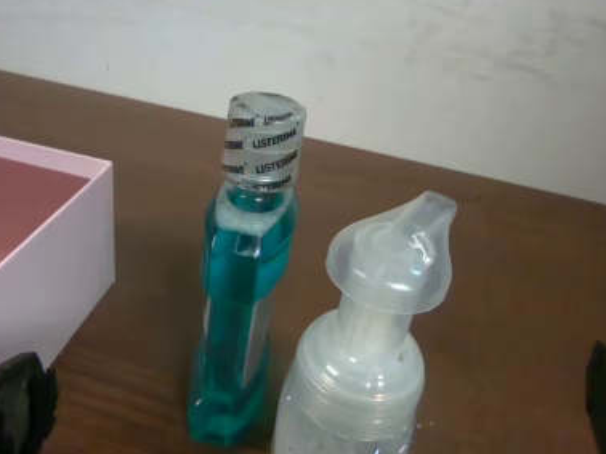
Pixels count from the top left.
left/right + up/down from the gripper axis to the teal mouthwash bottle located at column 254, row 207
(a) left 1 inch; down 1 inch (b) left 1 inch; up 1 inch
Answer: a
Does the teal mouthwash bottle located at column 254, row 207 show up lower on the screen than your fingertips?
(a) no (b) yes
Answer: a
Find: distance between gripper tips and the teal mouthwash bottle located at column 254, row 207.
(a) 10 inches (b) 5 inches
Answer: b
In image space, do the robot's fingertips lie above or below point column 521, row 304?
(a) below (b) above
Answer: a
